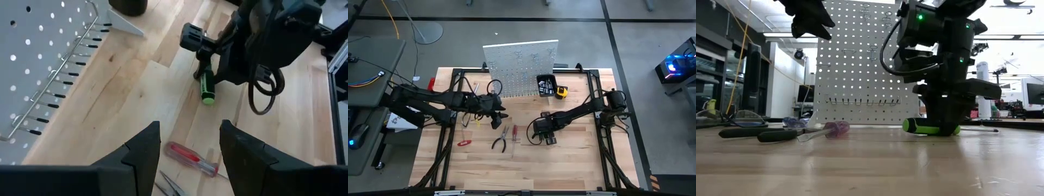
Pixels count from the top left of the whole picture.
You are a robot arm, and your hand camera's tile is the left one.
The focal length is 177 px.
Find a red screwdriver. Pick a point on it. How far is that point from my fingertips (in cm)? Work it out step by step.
Where the fingertips would meet: pixel (191, 130), depth ~ 11.0 cm
Red screwdriver: pixel (190, 157), depth ~ 28.6 cm
Ahead = object depth - fingertip depth = 28.6 - 11.0 = 17.6 cm
Right of the fingertips ~ 1.4 cm
Down from the fingertips ~ 7.6 cm
Total distance = sqrt(ahead**2 + right**2 + down**2) = sqrt(17.6**2 + 1.4**2 + 7.6**2) = 19.2 cm
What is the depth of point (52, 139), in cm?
27.7
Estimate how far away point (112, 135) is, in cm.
29.8
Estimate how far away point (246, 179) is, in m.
0.073
